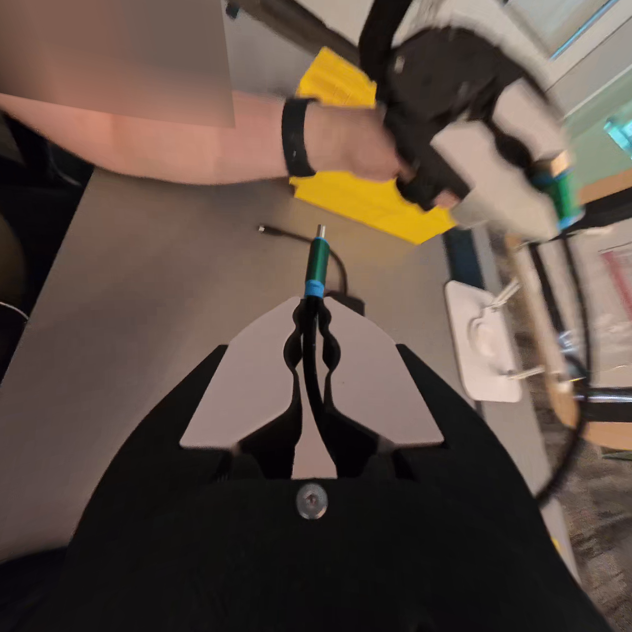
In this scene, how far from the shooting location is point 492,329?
1.735 ft

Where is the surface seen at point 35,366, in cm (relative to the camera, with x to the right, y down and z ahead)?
(-23.1, 4.1, 21.9)

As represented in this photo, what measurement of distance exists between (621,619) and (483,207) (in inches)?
107.63

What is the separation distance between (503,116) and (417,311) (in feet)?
1.06

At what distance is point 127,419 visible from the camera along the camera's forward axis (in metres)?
0.23

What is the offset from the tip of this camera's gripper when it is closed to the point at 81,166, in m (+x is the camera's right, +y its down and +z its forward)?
(-0.513, -0.320, 0.435)

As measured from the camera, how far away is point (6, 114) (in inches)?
16.71

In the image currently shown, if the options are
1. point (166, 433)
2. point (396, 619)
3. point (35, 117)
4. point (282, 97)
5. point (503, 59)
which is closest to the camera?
point (396, 619)

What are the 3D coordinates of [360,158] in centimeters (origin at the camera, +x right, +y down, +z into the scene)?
(3.9, -13.5, 22.7)

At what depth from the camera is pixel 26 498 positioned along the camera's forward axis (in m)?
0.19

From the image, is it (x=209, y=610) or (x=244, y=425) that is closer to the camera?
(x=209, y=610)

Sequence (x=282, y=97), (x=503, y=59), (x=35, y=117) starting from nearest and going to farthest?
1. (x=503, y=59)
2. (x=35, y=117)
3. (x=282, y=97)

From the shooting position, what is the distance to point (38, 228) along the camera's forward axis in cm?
34.7

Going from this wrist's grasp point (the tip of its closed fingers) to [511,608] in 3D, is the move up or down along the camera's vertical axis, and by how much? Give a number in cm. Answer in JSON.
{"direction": "down", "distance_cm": 4.9}

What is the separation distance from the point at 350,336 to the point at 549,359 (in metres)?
0.37

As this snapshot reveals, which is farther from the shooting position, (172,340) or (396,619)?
(172,340)

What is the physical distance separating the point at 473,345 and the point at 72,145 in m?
0.61

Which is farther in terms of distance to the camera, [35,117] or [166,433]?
[35,117]

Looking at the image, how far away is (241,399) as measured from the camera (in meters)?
0.07

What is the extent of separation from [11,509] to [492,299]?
0.74 metres

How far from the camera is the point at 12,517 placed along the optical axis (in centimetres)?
18.8

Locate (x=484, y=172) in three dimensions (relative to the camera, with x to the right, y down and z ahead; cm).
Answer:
(9.9, -8.5, 15.6)

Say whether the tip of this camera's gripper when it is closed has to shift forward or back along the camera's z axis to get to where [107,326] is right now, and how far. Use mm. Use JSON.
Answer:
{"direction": "forward", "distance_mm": 105}

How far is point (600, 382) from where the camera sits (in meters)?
0.31

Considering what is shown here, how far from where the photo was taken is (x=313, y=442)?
0.997 ft

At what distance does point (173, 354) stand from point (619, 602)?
2796 millimetres

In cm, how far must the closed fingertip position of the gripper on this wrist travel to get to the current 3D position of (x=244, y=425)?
8.6
